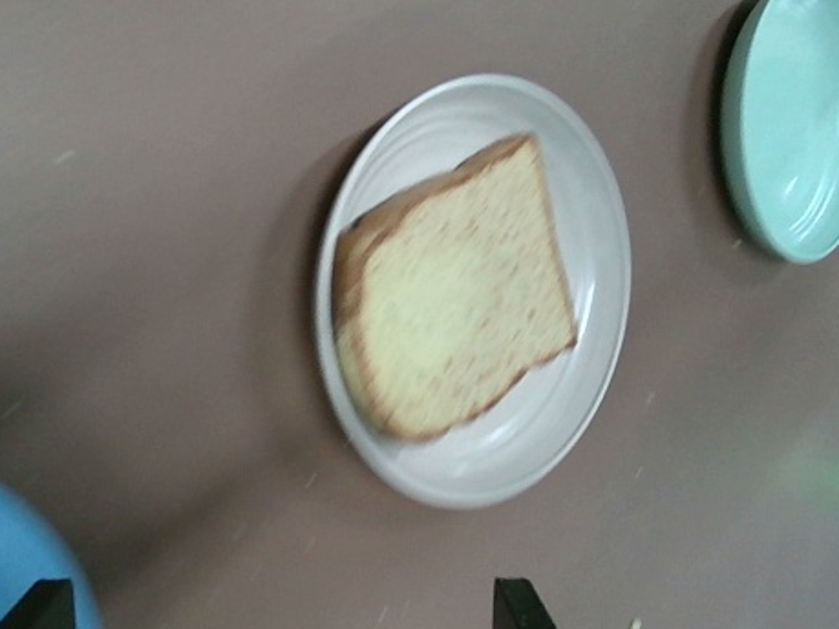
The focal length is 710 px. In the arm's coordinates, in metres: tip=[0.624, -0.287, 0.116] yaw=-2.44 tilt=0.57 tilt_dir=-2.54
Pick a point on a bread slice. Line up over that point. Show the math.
Bread slice: pixel (454, 304)
Spot straight below the gripper: (124, 452)
Gap right in the image ≈ 0.146 m
Gap up in the image ≈ 0.048 m
Image right, in the arm's axes = (cos(yaw), sin(yaw)) = (cos(-2.44), sin(-2.44)) = (-0.764, -0.645)
Image up, in the arm's axes = (-sin(yaw), cos(yaw)) = (0.645, -0.764)
Move = gap right × image right + gap up × image up = 0.146 × (-0.764, -0.645) + 0.048 × (0.645, -0.764) = (-0.081, -0.131) m
Goal = tip + move = (0.624, -0.287) + (-0.081, -0.131) = (0.543, -0.418) m
Length of the move = √((-0.081)² + (-0.131)²) = 0.154 m
Lined up already (within 0.02 m)? 0.154 ≥ 0.02, so no
